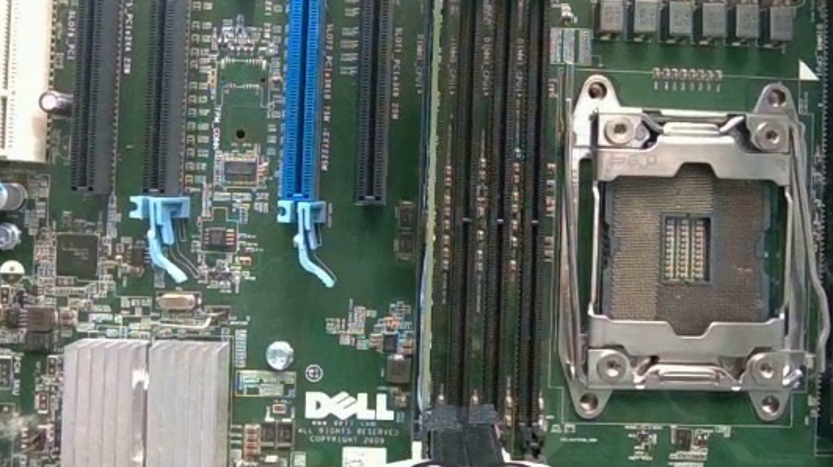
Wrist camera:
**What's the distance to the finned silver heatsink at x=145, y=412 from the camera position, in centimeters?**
About 17.7 centimeters.

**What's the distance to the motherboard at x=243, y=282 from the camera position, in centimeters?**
About 18.7 centimeters.

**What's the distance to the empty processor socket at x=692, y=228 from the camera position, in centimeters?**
About 18.8 centimeters.

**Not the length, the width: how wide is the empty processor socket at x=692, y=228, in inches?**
1.8 inches or so.

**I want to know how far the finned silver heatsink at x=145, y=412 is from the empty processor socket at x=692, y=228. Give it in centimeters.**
I get 17.1 centimeters.

